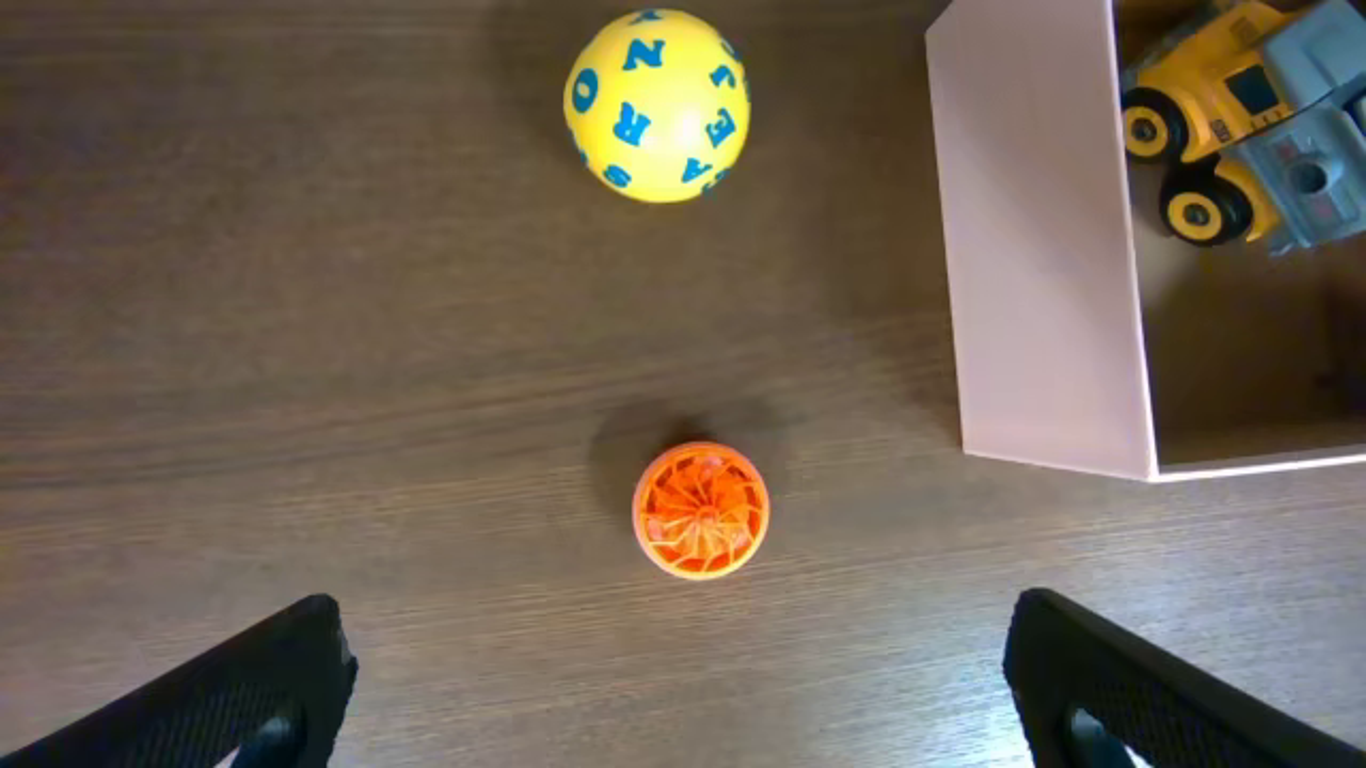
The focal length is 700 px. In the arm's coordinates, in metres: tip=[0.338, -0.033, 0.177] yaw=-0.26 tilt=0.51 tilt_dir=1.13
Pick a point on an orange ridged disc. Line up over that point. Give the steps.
Orange ridged disc: at (699, 513)
Going straight down, the gripper lands at: (637, 496)
Error right in the image ≈ 0.023 m
Error up in the image ≈ -0.005 m
Image right, in the arm's axes = (cos(yaw), sin(yaw)) = (cos(-0.26), sin(-0.26)) = (0.966, -0.257)
Image up, in the arm's axes = (-sin(yaw), cos(yaw)) = (0.257, 0.966)
Move = error right × image right + error up × image up = 0.023 × (0.966, -0.257) + (-0.005) × (0.257, 0.966) = (0.021, -0.011) m
Target = tip + move = (0.338, -0.033) + (0.021, -0.011) = (0.359, -0.044) m
Length of the move = √(0.021² + (-0.011)²) = 0.024 m
Lined up before the move (within 0.02 m)? 0.024 ≥ 0.02, so no
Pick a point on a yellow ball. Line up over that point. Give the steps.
Yellow ball: at (656, 88)
Going straight down, the gripper lands at: (637, 496)
Error right in the image ≈ 0.003 m
Error up in the image ≈ 0.136 m
Image right, in the arm's axes = (cos(yaw), sin(yaw)) = (cos(-0.26), sin(-0.26)) = (0.966, -0.257)
Image up, in the arm's axes = (-sin(yaw), cos(yaw)) = (0.257, 0.966)
Move = error right × image right + error up × image up = 0.003 × (0.966, -0.257) + 0.136 × (0.257, 0.966) = (0.038, 0.131) m
Target = tip + move = (0.338, -0.033) + (0.038, 0.131) = (0.376, 0.098) m
Length of the move = √(0.038² + 0.131²) = 0.136 m
Lined up before the move (within 0.02 m)? 0.136 ≥ 0.02, so no
